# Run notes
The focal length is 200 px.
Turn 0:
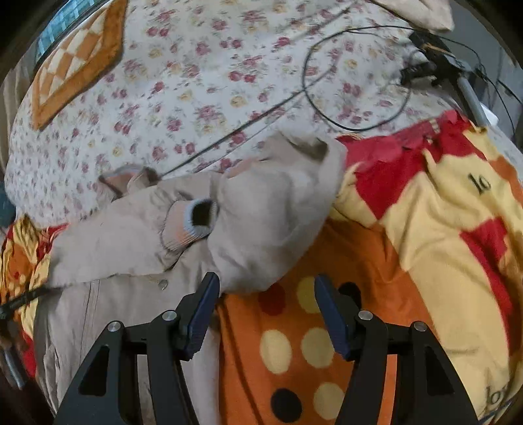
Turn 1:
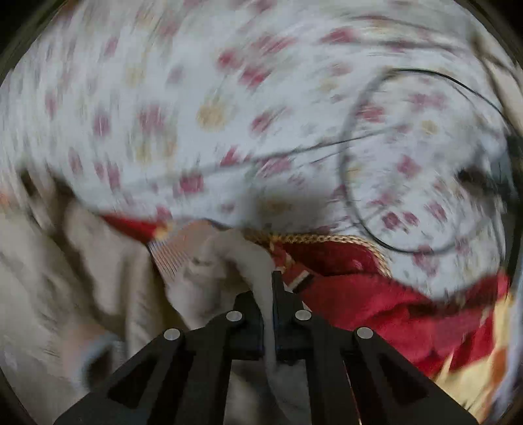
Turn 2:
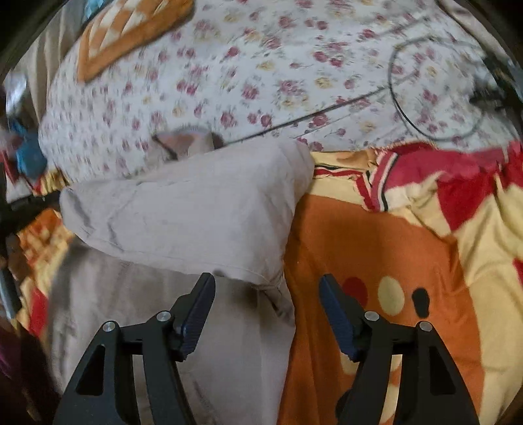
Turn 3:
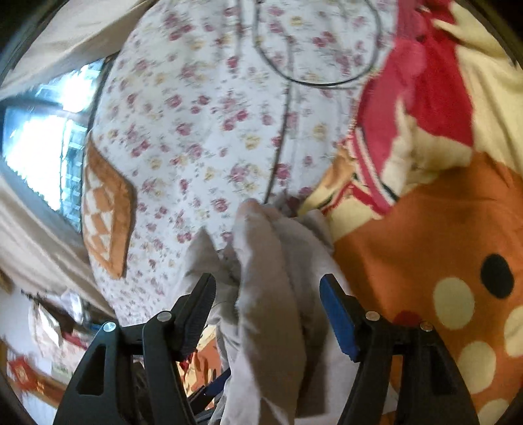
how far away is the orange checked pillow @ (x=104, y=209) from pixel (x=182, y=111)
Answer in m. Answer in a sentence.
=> The 3D distance between pixel (x=182, y=111) and the orange checked pillow @ (x=104, y=209) comes to 0.330 metres.
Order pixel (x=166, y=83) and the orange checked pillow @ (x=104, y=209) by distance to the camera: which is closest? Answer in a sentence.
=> Of pixel (x=166, y=83) and the orange checked pillow @ (x=104, y=209), the camera is closer to pixel (x=166, y=83).
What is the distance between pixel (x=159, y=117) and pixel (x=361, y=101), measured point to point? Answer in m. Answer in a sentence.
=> The distance separating pixel (x=159, y=117) and pixel (x=361, y=101) is roughly 0.344 metres.
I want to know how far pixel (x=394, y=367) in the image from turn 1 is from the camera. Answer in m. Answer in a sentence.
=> The distance from the camera to pixel (x=394, y=367) in the image from turn 1 is 0.044 metres.
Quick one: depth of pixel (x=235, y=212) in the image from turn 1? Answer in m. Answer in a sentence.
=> Relative to the camera, pixel (x=235, y=212) in the image from turn 1 sits at a depth of 0.183 metres.
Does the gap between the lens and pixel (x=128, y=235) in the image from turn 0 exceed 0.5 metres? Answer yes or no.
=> No.
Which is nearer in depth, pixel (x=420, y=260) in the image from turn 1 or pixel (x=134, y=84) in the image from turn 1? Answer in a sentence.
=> Pixel (x=420, y=260) in the image from turn 1 and pixel (x=134, y=84) in the image from turn 1 differ in depth, and the closer of them is pixel (x=134, y=84) in the image from turn 1.
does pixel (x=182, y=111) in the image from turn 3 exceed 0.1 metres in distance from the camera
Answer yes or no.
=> Yes.
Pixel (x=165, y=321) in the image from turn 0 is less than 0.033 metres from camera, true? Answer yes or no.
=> No.
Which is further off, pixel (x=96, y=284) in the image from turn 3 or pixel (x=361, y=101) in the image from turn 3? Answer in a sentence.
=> Of pixel (x=96, y=284) in the image from turn 3 and pixel (x=361, y=101) in the image from turn 3, the one sitting further away is pixel (x=96, y=284) in the image from turn 3.
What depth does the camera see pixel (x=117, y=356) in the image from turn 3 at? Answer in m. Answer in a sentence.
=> The distance between the lens and pixel (x=117, y=356) in the image from turn 3 is 0.047 metres.
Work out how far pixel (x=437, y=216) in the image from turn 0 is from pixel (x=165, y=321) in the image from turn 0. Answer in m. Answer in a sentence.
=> The distance of pixel (x=437, y=216) in the image from turn 0 from pixel (x=165, y=321) in the image from turn 0 is about 0.238 metres.
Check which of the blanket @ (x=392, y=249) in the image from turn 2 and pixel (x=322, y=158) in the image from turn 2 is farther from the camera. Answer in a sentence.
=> Between the blanket @ (x=392, y=249) in the image from turn 2 and pixel (x=322, y=158) in the image from turn 2, the greater distance from the camera belongs to pixel (x=322, y=158) in the image from turn 2.
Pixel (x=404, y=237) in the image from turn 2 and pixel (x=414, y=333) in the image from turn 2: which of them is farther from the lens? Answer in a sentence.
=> Given pixel (x=404, y=237) in the image from turn 2 and pixel (x=414, y=333) in the image from turn 2, the farther one from the lens is pixel (x=404, y=237) in the image from turn 2.
